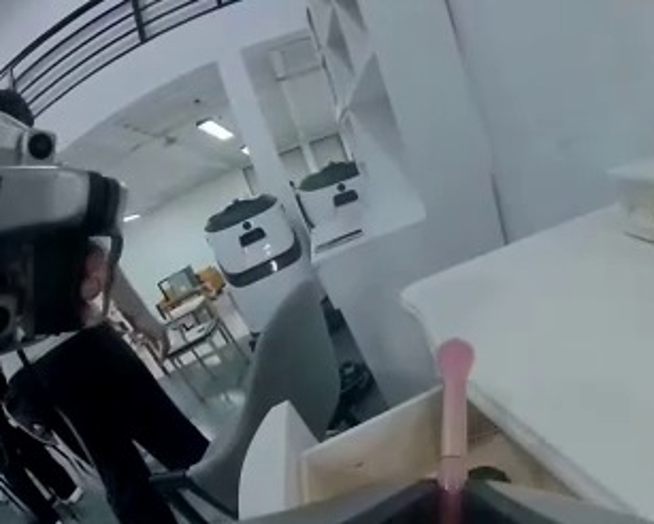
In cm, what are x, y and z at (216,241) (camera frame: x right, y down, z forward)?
(-72.5, -14.0, 223.8)

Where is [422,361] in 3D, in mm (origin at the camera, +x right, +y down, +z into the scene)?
(320, 344, 1052)

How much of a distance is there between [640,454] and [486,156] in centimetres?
98.4

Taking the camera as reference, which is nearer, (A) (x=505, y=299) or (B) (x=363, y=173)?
(A) (x=505, y=299)

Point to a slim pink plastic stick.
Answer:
[454, 463]

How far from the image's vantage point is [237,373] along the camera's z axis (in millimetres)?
2663

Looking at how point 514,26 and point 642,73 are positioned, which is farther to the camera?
point 514,26

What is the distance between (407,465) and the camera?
307 mm

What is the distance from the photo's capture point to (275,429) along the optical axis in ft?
1.10

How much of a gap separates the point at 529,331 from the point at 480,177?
0.82 metres

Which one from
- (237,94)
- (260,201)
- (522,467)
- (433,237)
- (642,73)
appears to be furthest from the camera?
(237,94)

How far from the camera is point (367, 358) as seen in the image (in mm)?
1023

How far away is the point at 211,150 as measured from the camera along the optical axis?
4618 mm

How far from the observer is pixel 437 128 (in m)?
0.90

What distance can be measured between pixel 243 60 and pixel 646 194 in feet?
10.84

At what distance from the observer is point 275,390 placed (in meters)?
0.51

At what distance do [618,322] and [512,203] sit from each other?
78.5cm

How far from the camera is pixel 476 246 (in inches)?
38.23
